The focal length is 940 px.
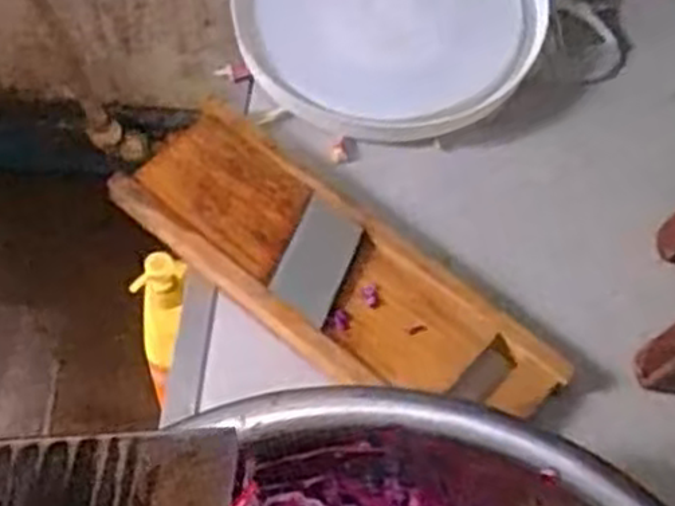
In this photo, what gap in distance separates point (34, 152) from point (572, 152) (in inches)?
32.11

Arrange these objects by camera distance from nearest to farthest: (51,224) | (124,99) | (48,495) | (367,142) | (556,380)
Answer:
(48,495) < (556,380) < (367,142) < (124,99) < (51,224)

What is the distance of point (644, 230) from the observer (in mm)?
673

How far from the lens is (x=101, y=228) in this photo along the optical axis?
4.463 ft

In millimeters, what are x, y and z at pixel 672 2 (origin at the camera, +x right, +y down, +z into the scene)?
(265, -199, 754)

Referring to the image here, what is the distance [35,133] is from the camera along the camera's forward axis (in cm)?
120.7

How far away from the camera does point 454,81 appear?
68.1 centimetres

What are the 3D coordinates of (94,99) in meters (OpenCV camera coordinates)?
(-0.297, -0.187, 1.133)

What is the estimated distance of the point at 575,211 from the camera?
674 millimetres

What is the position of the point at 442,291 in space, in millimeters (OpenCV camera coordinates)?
(66, 25, 605)

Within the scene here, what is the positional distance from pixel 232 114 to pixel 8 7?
1.624 ft

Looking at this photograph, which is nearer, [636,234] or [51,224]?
[636,234]

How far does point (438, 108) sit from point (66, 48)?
0.564m

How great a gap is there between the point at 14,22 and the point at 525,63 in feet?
2.044

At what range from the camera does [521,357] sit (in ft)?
1.913

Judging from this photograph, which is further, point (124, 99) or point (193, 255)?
point (124, 99)

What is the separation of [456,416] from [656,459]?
18.2cm

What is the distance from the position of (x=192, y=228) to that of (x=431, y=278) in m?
0.157

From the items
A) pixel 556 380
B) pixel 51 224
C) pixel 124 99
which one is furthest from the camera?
pixel 51 224

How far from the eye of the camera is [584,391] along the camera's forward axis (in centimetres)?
58.3

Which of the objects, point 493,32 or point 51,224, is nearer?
point 493,32

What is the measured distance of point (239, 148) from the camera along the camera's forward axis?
2.080 feet

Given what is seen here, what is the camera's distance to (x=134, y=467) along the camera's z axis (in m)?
0.238
